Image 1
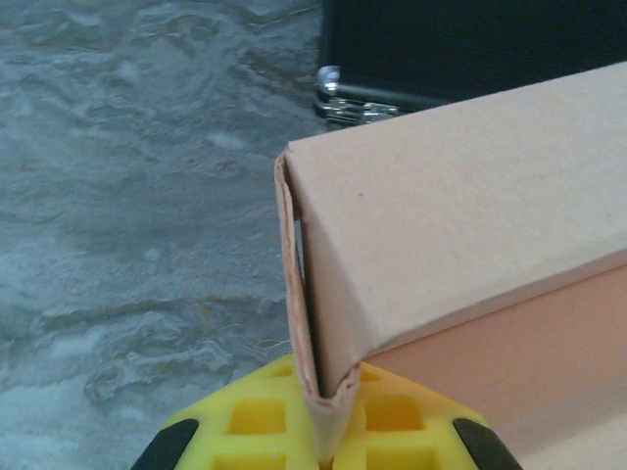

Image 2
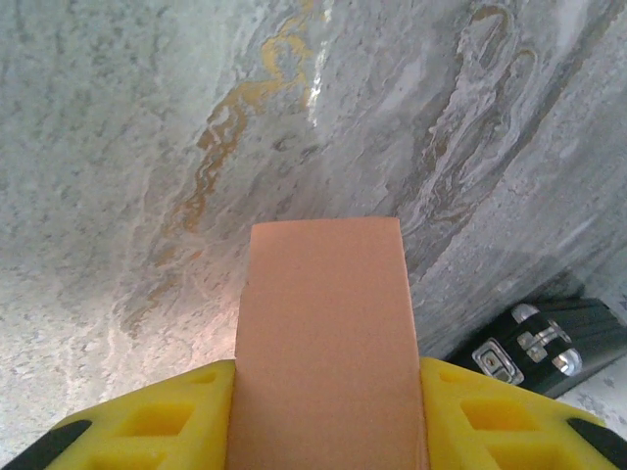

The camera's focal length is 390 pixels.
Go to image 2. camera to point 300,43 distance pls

8.9 centimeters.

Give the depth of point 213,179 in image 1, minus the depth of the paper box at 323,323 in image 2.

23.6 centimeters.

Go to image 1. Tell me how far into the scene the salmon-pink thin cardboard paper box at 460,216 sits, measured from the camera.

6.5 centimeters.

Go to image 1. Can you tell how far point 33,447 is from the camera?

25.9 centimeters.

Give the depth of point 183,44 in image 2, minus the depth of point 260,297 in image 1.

-22.3 centimeters.

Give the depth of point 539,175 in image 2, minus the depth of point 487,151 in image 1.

11.1 centimeters.

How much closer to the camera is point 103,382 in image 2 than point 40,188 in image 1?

15.4 centimeters.

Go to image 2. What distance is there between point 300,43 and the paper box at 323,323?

6.5 centimeters.

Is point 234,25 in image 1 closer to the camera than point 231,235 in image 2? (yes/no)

No.

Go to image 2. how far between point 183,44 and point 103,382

13.6 centimeters.

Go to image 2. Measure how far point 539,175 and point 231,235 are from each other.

15.1 centimeters.

